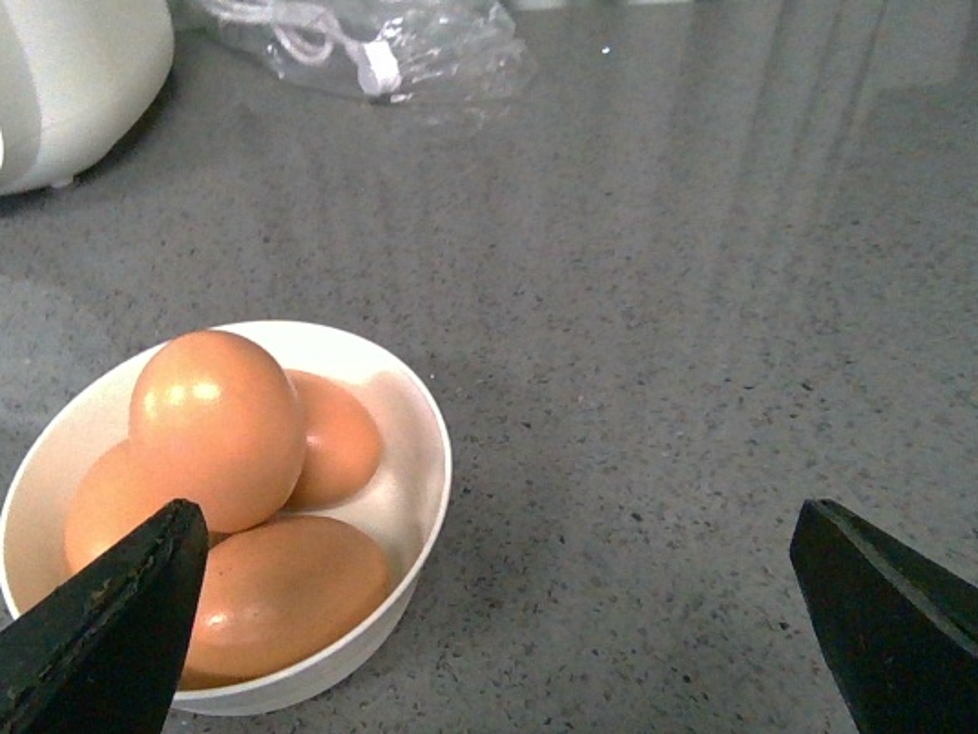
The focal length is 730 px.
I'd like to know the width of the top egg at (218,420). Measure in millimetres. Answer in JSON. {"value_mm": 48}
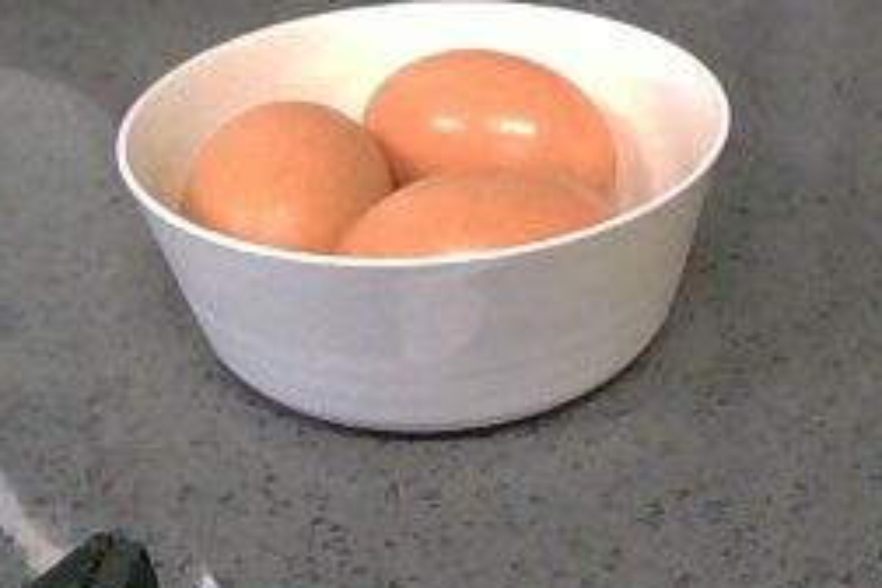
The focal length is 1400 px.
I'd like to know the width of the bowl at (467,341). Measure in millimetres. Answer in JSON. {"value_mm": 96}
